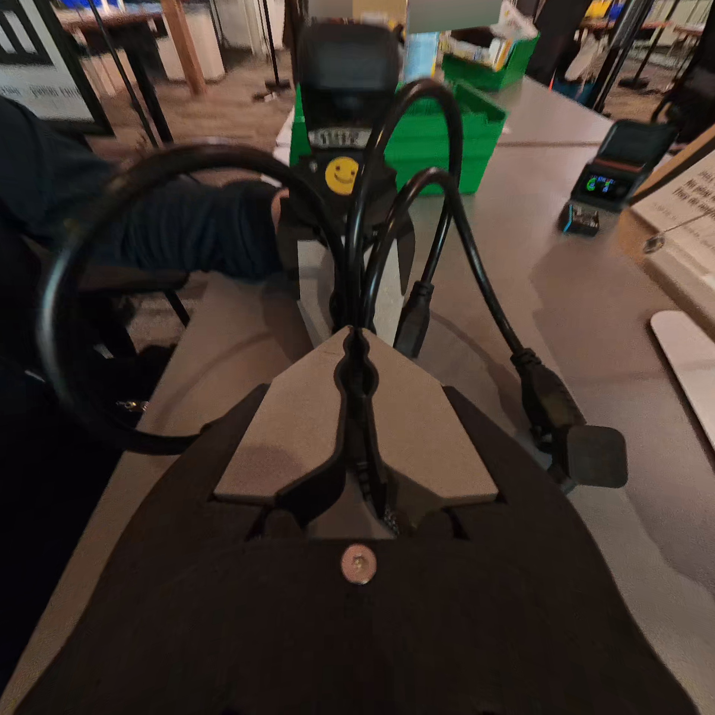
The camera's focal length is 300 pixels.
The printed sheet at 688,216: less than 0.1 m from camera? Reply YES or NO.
NO.
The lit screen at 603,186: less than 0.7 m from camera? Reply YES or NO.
YES.
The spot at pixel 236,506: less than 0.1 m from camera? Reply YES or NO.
YES.
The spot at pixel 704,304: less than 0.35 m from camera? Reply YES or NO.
YES.
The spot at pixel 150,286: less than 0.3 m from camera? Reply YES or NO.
NO.
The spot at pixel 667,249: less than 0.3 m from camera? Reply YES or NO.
YES.
